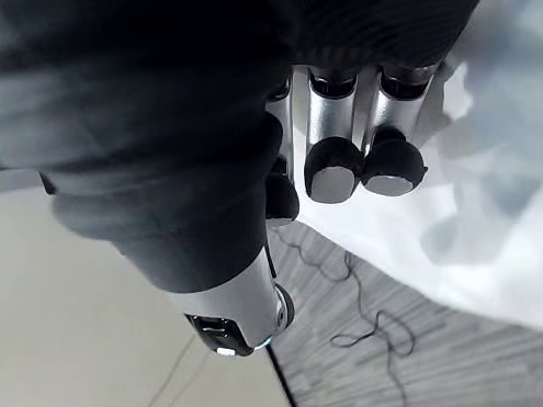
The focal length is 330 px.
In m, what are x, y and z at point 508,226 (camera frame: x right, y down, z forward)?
(0.109, 0.011, 0.148)

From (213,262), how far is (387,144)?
7.9 centimetres

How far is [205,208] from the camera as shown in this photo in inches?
2.39

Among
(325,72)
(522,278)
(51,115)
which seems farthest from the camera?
(522,278)

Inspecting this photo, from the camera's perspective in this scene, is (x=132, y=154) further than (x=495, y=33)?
No

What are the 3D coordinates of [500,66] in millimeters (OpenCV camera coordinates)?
(85, -51, 121)

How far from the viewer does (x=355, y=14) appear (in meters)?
0.066

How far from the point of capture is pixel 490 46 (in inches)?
4.77

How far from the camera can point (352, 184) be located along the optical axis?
0.122 meters

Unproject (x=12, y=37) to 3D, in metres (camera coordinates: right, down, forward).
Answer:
(-0.031, -0.020, 0.042)

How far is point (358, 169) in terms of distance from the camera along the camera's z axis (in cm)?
12.0

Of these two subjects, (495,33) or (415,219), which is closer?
(495,33)

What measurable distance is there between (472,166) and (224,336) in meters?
0.134

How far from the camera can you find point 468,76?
0.132 meters

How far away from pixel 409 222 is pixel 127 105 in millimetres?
178

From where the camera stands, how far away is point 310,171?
12.0 centimetres

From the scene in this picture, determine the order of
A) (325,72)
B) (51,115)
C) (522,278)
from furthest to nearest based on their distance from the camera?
(522,278) > (325,72) > (51,115)

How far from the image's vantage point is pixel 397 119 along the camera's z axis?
4.63 inches

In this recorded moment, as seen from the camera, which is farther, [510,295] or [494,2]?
[510,295]

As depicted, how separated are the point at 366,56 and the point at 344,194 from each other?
5.7 centimetres

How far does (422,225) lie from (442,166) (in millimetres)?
40

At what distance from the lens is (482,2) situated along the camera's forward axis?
0.115m
